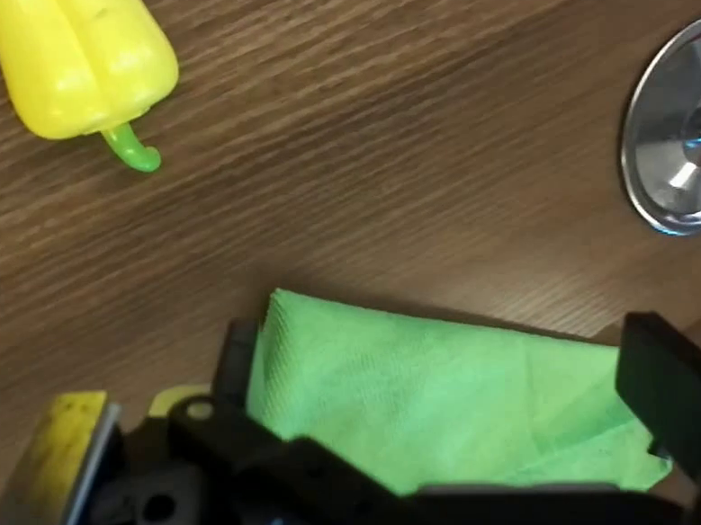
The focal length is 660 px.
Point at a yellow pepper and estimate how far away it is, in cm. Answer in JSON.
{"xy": [85, 54], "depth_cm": 18.4}
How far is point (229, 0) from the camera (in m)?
0.215
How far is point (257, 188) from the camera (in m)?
0.238
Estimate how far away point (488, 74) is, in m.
0.255
